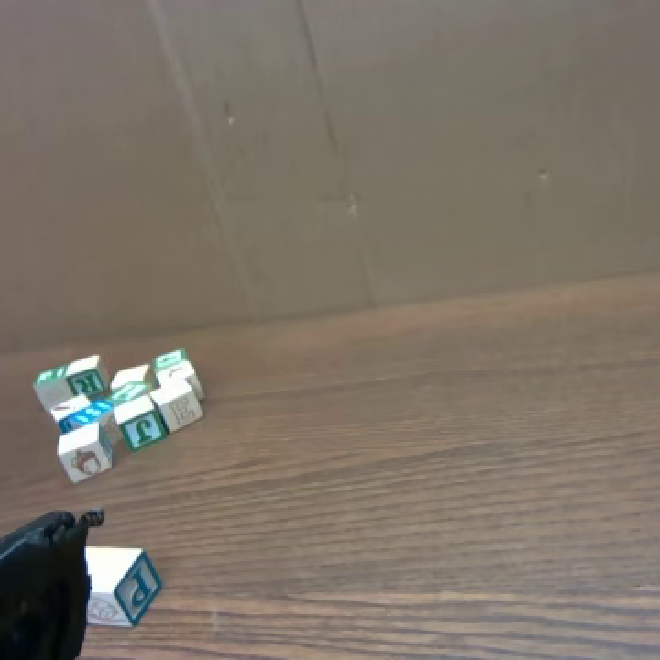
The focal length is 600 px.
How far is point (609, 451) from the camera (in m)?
0.371
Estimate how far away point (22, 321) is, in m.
0.775
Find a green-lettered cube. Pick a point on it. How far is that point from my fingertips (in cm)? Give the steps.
Where the fingertips would meet: pixel (398, 546), depth ≈ 9.5 cm
Green-lettered cube: pixel (138, 415), depth ≈ 48.0 cm
Forward = object depth − fingertip depth = 48.0 − 9.5 = 38.5 cm
Right of the fingertips ≈ -21.1 cm
Down from the fingertips ≈ 3.6 cm
Distance = √(forward² + right² + down²) = √(38.5² + (-21.1)² + 3.6²) = 44.1 cm
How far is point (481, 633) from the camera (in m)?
0.279
